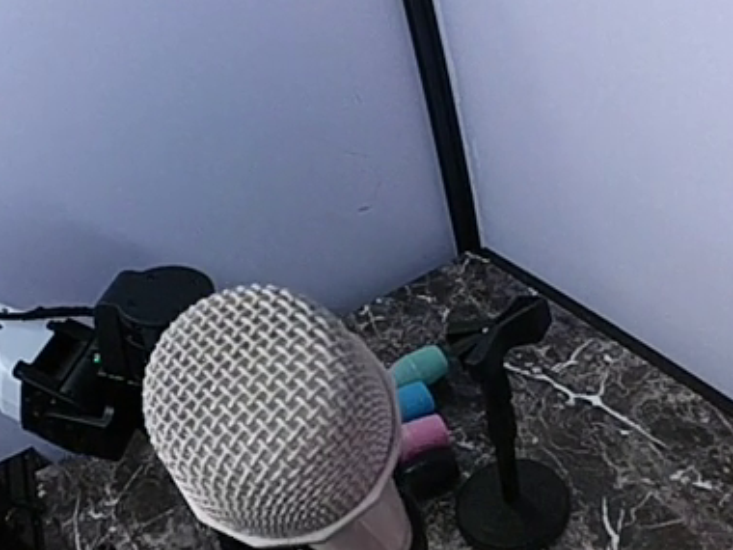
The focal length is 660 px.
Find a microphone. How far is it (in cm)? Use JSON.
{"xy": [269, 404], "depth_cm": 11.3}
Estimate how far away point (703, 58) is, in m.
0.492
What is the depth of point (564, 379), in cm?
71.5
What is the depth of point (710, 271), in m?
0.593
